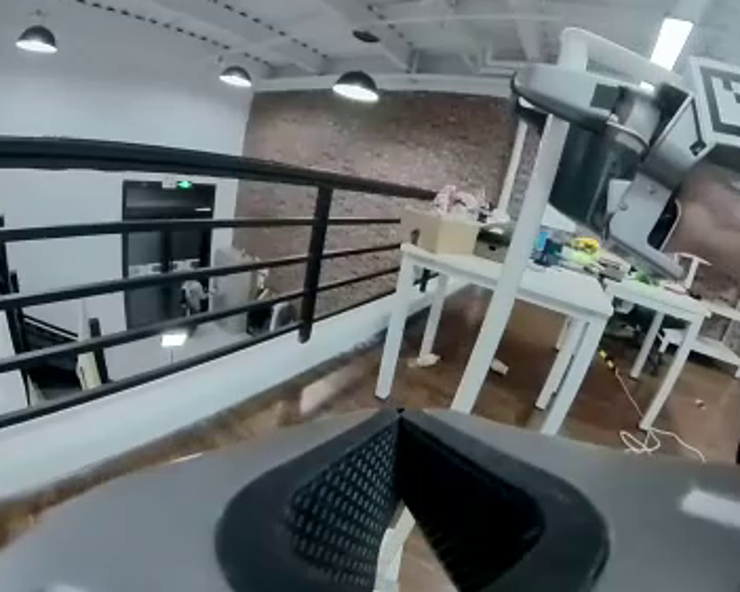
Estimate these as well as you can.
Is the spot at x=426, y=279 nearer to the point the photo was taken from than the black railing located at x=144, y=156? no
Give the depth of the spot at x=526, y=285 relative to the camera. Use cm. I'd say 103.6 cm.
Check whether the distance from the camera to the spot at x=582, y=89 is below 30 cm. yes
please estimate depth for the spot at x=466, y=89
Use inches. Roughly 140.0 in from the viewpoint.
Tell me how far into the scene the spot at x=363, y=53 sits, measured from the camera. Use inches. It's about 171.3 in away.
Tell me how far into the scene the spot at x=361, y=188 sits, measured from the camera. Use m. Close to 1.582 m.
